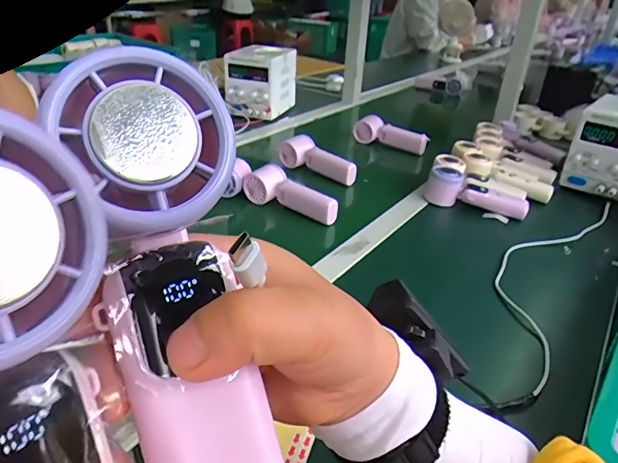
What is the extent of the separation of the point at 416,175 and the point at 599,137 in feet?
1.219

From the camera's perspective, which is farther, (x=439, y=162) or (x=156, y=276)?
(x=439, y=162)

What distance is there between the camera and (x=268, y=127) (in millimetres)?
1180

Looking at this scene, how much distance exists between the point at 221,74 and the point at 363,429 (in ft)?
3.883

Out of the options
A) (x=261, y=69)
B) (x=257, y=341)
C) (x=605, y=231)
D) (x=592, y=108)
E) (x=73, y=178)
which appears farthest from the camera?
(x=261, y=69)

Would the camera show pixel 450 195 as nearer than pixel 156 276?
No

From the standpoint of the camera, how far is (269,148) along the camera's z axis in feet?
4.006

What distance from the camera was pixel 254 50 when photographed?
1.160m

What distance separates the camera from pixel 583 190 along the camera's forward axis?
867 mm

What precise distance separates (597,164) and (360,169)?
0.489 metres

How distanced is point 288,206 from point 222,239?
581 mm

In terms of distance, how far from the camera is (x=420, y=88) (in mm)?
1846

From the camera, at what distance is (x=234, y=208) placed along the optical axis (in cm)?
80.4

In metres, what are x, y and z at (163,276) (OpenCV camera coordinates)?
(-0.046, 0.014, 0.145)

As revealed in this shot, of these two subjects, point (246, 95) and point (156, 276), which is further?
point (246, 95)

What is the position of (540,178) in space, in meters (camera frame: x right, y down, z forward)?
(0.431, -0.099, 0.859)

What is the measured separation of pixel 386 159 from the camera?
3.603ft

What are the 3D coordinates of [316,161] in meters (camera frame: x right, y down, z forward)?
(0.015, -0.137, 0.905)

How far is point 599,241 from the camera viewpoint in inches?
27.28

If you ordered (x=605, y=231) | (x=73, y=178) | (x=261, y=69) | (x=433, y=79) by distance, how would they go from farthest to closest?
(x=433, y=79) > (x=261, y=69) > (x=605, y=231) > (x=73, y=178)

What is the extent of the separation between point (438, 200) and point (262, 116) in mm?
568

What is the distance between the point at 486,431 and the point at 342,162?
0.652m

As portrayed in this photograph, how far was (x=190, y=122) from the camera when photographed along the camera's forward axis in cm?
13.9
